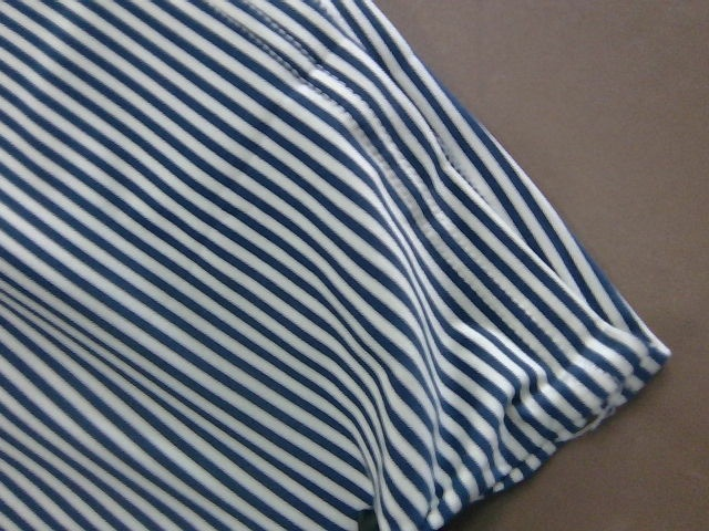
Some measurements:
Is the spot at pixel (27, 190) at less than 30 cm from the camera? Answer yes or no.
yes
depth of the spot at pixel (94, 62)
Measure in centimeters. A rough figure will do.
17 cm from the camera.
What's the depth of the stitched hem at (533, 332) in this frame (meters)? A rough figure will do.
Roughly 0.16 m.
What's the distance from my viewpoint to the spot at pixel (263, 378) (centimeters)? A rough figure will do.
The camera is 16 cm from the spot at pixel (263, 378).
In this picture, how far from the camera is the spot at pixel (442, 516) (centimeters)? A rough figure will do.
Approximately 15 cm.
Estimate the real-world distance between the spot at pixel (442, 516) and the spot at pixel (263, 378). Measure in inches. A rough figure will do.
approx 3 in
